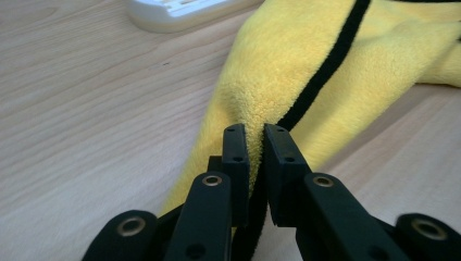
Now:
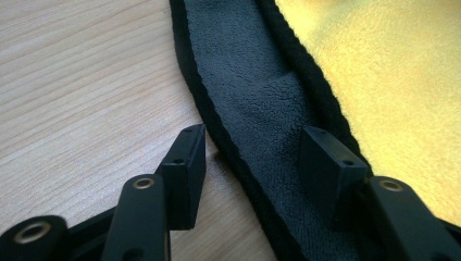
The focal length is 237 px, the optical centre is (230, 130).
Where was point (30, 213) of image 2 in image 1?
out of view
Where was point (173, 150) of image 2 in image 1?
on the gripper
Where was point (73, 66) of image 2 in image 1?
[60, 125]
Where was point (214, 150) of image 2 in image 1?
hidden
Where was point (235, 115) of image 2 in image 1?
hidden
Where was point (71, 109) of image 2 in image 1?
[56, 170]
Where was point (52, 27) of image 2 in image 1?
[41, 84]
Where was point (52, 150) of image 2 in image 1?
[36, 215]
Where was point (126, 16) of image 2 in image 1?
[113, 73]
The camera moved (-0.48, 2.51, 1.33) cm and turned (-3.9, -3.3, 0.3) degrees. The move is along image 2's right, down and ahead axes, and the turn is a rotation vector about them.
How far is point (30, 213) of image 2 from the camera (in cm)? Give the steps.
Same point in image 1: out of view, so can't triangulate
Depth by eye ≈ 9.9 cm
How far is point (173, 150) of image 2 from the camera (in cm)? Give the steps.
Same point in image 1: it moves with the camera, so can't triangulate
Depth by eye ≈ 7.8 cm
